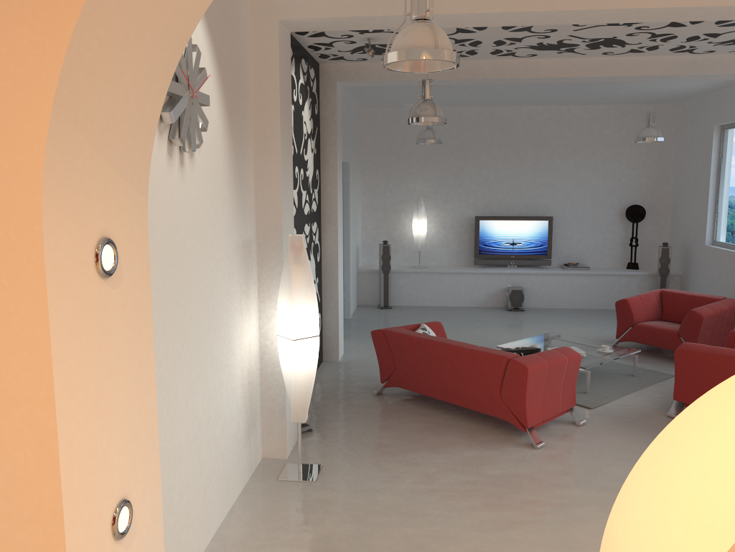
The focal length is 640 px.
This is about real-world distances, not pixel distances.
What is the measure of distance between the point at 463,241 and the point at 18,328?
10626 mm

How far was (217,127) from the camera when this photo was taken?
3.89 m

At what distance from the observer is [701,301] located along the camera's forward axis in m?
8.00

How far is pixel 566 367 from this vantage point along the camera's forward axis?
5533mm

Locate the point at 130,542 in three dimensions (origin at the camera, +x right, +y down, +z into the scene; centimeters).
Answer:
(-65, 73, 175)

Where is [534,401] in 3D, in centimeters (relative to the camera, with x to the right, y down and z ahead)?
(138, 104, 527)

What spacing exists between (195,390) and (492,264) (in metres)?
8.52

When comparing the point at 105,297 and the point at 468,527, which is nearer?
the point at 105,297

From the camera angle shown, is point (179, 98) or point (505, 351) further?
point (505, 351)

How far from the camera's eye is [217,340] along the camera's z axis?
155 inches

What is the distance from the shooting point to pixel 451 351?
18.4ft

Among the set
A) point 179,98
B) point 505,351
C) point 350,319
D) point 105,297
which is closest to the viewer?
point 105,297

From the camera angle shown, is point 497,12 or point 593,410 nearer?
point 497,12

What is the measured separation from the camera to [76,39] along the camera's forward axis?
129 cm

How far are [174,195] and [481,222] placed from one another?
28.4 feet

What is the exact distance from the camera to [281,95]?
4.65 metres

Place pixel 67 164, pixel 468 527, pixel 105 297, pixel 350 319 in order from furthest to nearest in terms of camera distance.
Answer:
pixel 350 319 > pixel 468 527 > pixel 105 297 > pixel 67 164

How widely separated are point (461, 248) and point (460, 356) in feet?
20.8

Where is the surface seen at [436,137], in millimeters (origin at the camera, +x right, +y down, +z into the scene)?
(971, -1936, 8921)

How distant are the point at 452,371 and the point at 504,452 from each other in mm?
859

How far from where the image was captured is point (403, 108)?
11.4 meters

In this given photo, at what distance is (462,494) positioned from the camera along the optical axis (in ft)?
14.5

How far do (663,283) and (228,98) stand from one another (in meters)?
8.73
